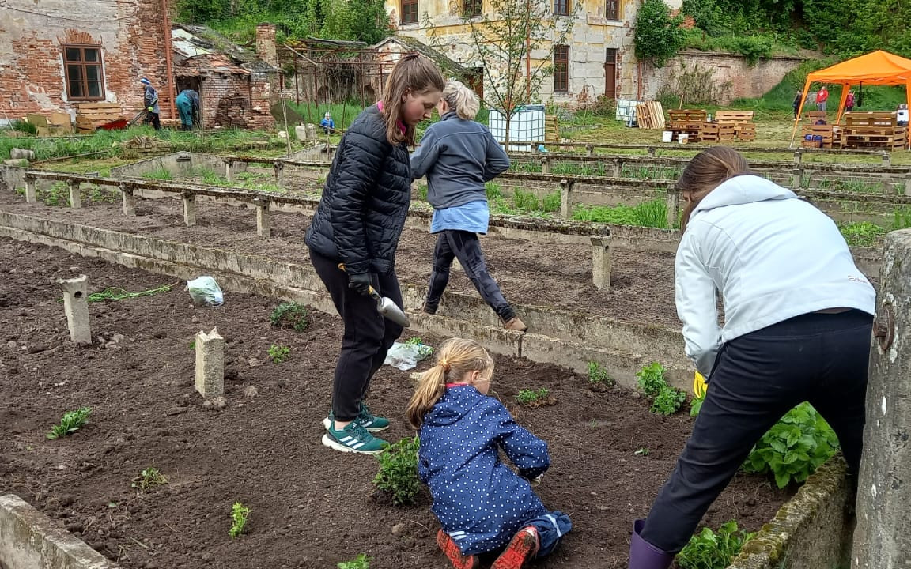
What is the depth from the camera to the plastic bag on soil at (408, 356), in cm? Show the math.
Opposite edges: (388, 350), (430, 354)
Real size across the view ≈ 28.3 cm
Size in the image = √((430 - 388)² + (354 - 350)²) = 42 px
Focal length ≈ 790 px
Distance = focal length × real size / size in the image = 790 × 28.3 / 42 = 532.3 cm
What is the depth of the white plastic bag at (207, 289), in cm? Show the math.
Opposite edges: (187, 290), (222, 290)
Real size across the view ≈ 28.8 cm
Size in the image = 222 - 187 = 35 px
Distance = focal length × real size / size in the image = 790 × 28.8 / 35 = 650.1 cm
